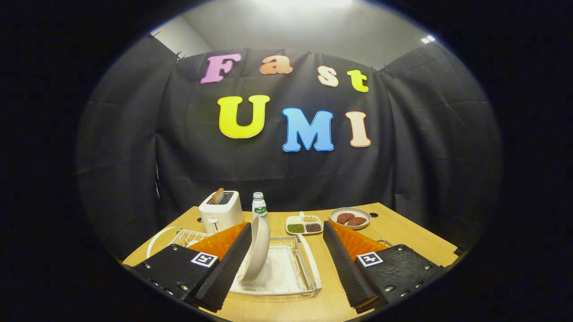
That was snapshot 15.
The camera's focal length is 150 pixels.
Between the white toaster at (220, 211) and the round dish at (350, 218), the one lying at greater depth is the round dish.
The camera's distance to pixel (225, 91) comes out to 72 centimeters.
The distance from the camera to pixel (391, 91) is 85 centimeters.
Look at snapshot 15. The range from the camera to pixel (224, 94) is 72 centimeters.
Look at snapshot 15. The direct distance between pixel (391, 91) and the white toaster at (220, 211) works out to 148 centimeters.
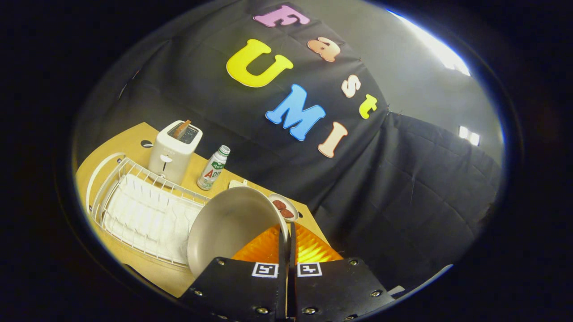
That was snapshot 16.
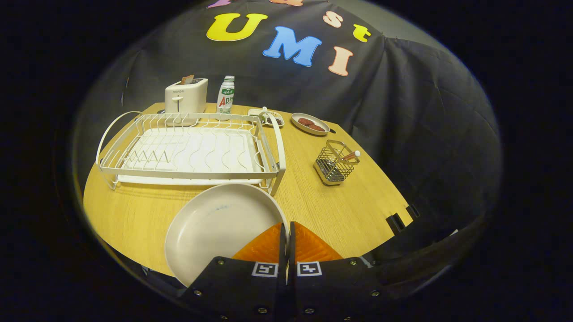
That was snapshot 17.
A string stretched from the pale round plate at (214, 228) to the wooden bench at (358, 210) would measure 35 centimeters.
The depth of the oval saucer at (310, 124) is 71 centimeters.
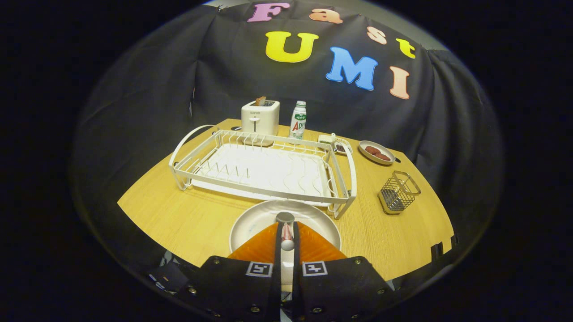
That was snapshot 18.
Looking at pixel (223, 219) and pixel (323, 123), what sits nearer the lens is pixel (223, 219).
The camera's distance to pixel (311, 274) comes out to 6 centimeters.
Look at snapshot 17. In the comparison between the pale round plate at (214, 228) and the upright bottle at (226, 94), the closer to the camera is the pale round plate.
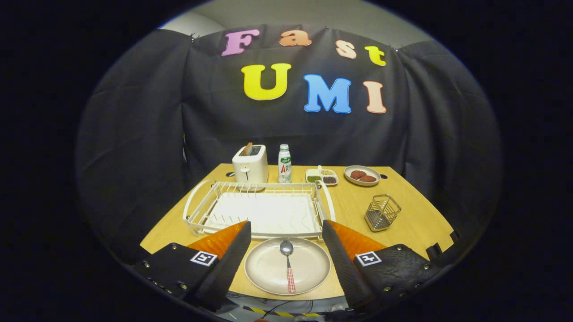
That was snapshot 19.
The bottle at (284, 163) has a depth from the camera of 60 centimeters.
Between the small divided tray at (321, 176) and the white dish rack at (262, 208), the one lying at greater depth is the small divided tray.
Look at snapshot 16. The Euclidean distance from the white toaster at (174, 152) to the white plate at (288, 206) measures 65 centimeters.
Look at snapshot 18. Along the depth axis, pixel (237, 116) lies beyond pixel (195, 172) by 46 centimeters.
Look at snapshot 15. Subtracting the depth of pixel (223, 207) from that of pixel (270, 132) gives 40 centimeters.
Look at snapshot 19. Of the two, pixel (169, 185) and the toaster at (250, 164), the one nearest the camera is the toaster at (250, 164).
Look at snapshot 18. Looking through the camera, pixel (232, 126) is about 72 centimeters away.
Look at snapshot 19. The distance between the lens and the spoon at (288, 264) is 29 centimeters.
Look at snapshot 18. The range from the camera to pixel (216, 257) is 7 centimeters.
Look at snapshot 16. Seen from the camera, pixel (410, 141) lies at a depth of 89 centimeters.
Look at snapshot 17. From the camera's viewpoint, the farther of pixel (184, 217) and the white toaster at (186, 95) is the white toaster at (186, 95).
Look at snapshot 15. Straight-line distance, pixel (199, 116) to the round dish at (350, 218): 104 centimeters.
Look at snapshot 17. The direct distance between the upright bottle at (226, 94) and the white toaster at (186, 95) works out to 14 centimeters.
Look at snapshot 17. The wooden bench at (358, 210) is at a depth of 36 centimeters.
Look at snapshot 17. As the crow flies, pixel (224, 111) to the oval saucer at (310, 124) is 43 centimeters.
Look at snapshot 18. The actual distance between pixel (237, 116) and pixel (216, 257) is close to 92 centimeters.
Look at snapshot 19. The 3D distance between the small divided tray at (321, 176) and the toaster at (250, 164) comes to 40 centimeters.
